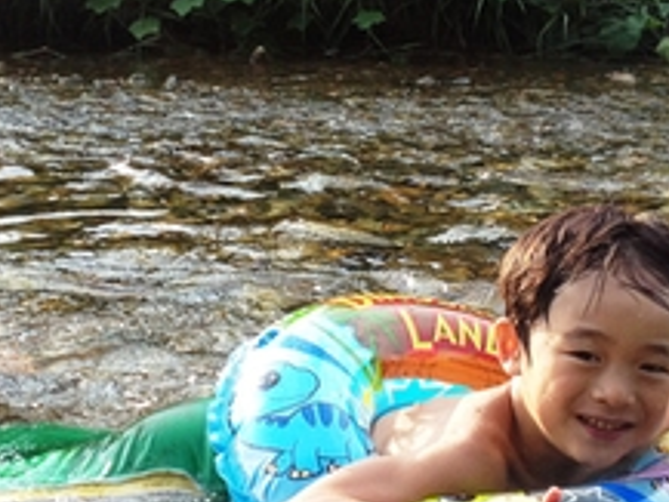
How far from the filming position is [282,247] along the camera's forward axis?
17.6 feet

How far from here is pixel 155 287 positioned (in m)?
4.99

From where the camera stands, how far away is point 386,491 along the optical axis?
10.1ft

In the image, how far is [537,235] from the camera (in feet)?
9.98

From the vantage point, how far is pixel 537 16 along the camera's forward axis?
8.91m

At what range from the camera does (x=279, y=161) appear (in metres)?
6.58

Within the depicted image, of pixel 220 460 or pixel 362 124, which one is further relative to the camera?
pixel 362 124

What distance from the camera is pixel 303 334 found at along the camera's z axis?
3400mm

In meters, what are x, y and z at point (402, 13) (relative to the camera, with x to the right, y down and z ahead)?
(0.30, -1.04, 8.92)

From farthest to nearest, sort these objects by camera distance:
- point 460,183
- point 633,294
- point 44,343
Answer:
point 460,183
point 44,343
point 633,294

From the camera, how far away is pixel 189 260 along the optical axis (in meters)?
5.25

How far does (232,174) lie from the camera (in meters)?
6.37

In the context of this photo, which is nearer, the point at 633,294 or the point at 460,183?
the point at 633,294

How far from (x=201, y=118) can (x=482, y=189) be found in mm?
1643

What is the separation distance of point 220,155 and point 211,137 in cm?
36

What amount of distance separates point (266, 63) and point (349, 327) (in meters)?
5.41

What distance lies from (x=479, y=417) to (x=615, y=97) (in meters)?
4.83

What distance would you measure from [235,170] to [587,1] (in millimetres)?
2872

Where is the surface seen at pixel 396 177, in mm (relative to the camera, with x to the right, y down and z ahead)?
(191, -229, 6303)

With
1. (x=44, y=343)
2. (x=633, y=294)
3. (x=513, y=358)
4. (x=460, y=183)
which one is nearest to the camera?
(x=633, y=294)

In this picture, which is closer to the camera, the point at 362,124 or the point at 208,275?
the point at 208,275

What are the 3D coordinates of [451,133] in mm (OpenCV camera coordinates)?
(406, -406, 7061)

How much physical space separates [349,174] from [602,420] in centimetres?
339
